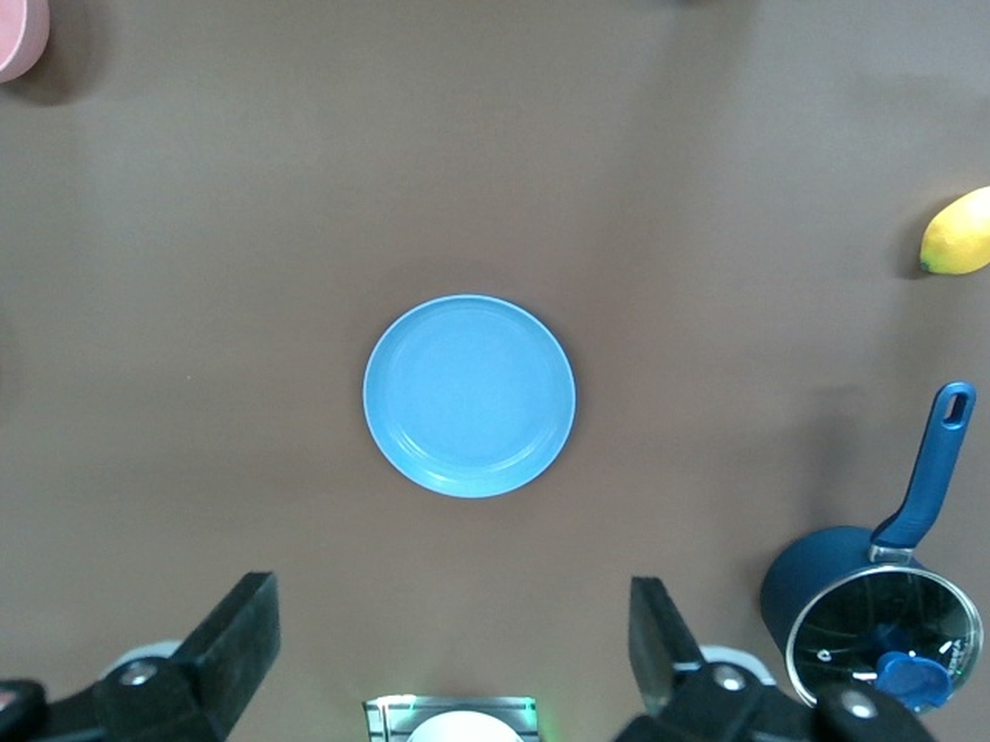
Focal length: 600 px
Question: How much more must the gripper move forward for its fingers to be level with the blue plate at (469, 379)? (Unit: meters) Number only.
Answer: 0.413

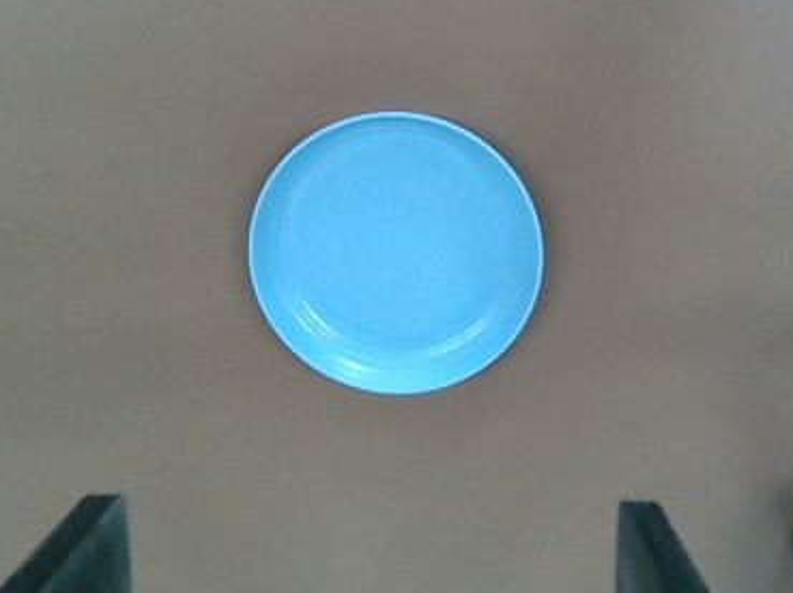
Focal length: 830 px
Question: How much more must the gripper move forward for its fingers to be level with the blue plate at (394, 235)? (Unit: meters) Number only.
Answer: 0.414

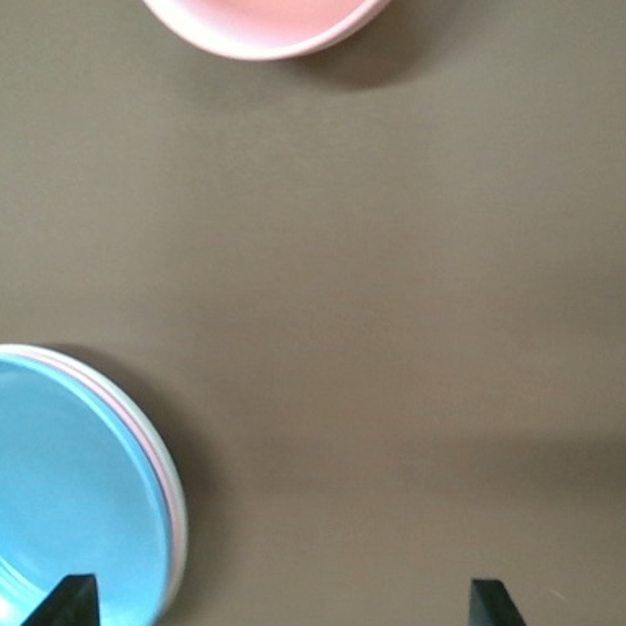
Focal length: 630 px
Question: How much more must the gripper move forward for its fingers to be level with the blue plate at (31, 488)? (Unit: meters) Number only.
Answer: 0.216

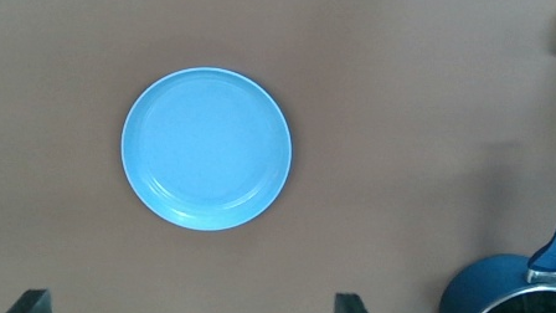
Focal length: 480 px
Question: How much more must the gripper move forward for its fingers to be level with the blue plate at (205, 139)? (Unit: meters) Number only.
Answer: 0.414

